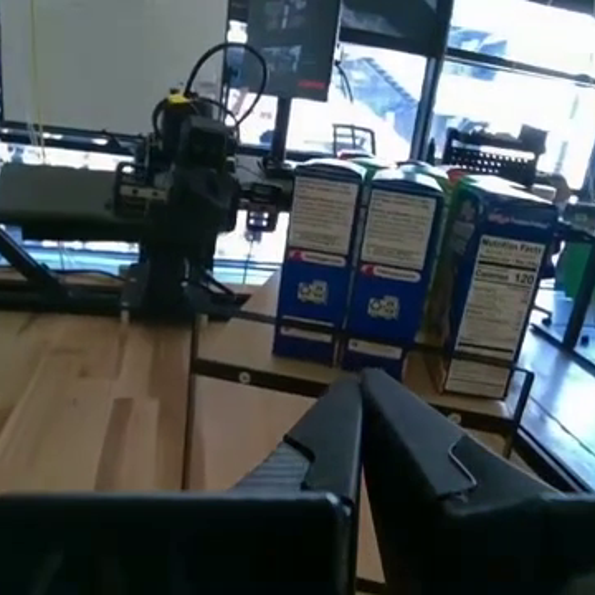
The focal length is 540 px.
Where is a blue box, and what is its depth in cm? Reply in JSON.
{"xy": [329, 179], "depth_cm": 31.1}
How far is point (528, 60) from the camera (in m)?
3.774
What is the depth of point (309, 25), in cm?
113.2
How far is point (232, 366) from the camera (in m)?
0.332
